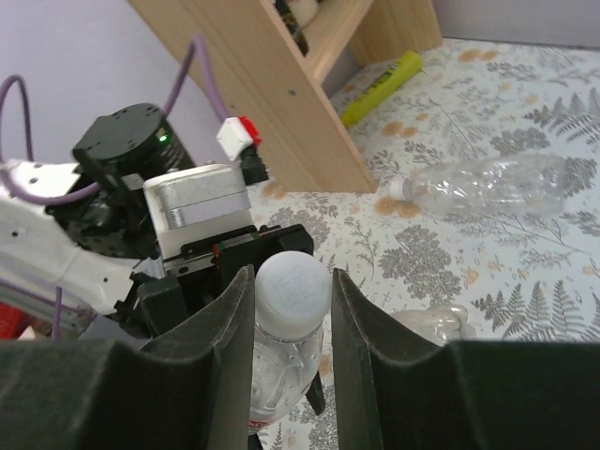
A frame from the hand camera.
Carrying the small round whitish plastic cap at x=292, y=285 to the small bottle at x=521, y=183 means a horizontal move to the right in the frame.
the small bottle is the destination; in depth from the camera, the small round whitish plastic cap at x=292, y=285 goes farther
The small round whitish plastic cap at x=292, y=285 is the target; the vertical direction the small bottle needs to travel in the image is down.
